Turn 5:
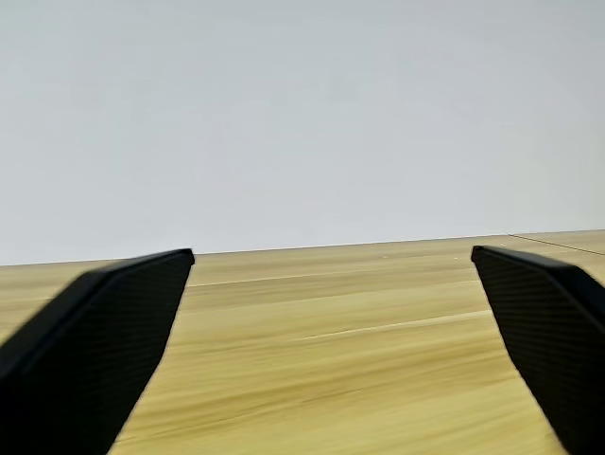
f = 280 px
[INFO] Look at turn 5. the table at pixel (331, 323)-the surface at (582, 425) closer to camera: surface at (582, 425)
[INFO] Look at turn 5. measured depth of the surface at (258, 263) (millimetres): 594
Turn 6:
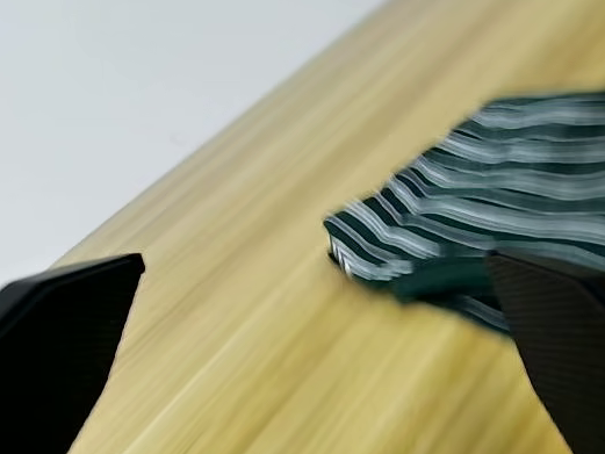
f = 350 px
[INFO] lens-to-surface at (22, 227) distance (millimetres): 573
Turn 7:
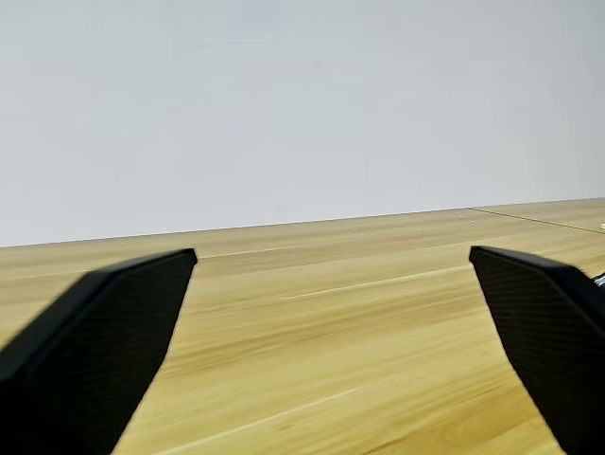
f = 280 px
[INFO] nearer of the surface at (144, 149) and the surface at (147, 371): surface at (147, 371)
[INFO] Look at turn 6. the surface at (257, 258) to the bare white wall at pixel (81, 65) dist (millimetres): 498
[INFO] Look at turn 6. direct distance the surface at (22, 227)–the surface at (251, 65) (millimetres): 518
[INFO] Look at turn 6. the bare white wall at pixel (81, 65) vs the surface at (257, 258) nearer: surface at (257, 258)
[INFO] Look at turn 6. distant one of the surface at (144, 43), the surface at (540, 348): surface at (144, 43)
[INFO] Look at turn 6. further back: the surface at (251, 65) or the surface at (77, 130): surface at (251, 65)
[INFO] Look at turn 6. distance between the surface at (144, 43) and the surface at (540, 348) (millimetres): 723
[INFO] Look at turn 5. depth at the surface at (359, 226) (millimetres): 693
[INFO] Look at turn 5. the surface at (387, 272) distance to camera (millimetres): 568
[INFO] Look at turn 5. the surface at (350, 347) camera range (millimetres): 322
